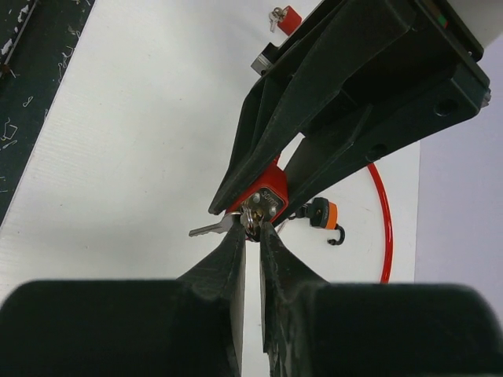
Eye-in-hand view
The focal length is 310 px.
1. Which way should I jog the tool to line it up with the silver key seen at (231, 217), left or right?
Left
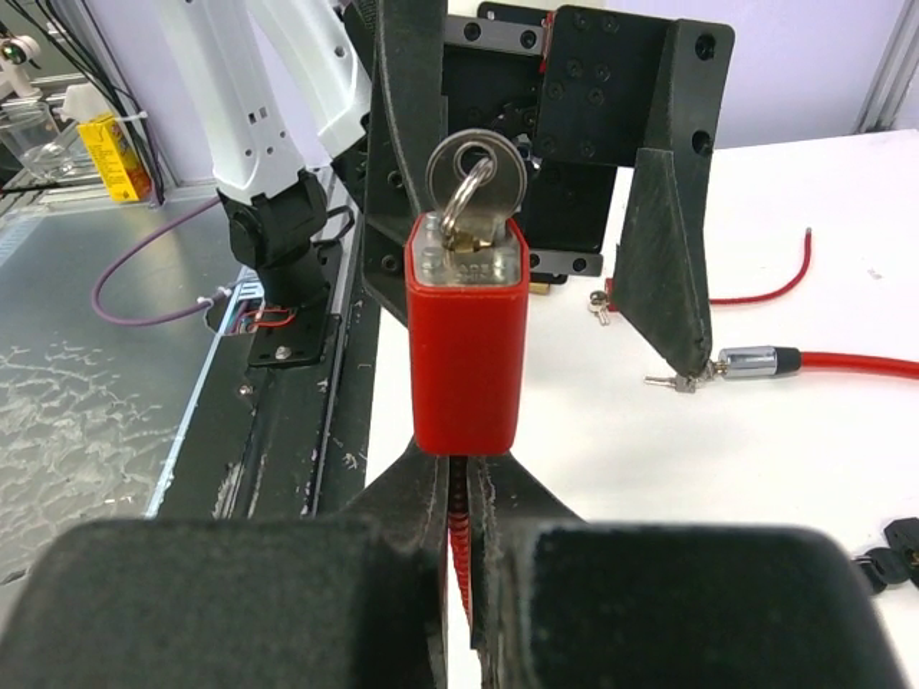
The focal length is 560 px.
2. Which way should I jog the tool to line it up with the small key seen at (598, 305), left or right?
Right
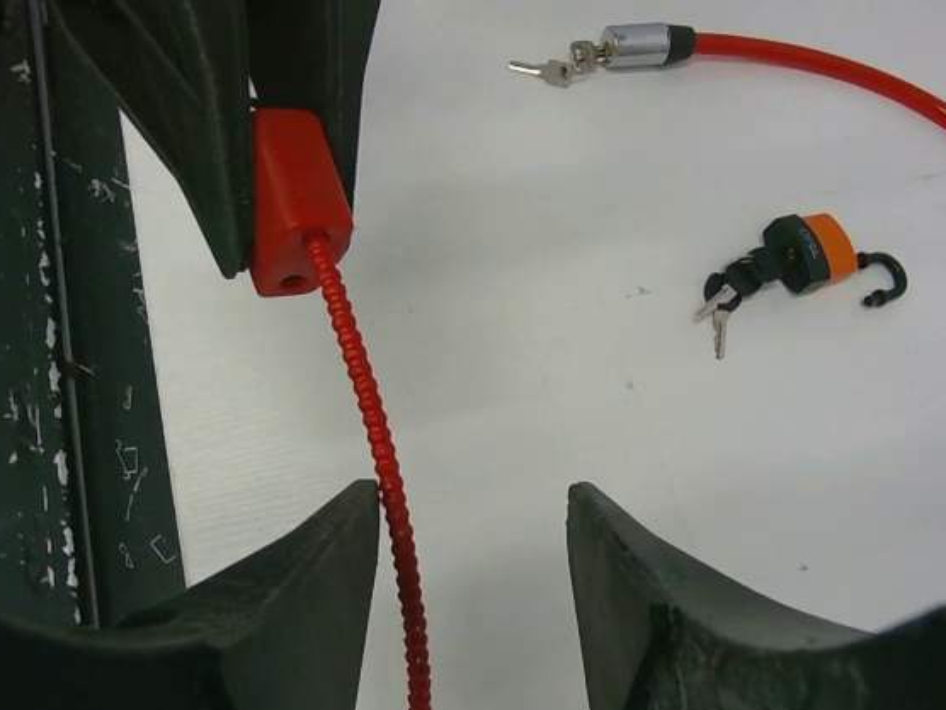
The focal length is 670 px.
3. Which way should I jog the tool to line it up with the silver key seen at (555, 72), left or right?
Right
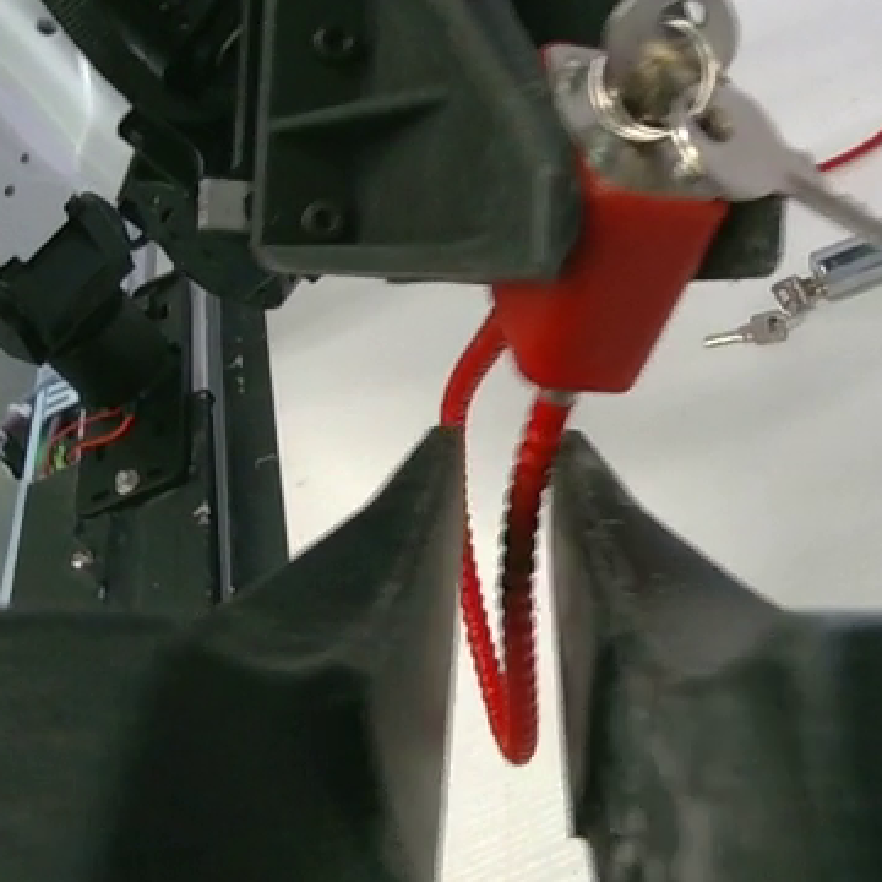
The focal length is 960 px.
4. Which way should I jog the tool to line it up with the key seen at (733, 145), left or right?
Right
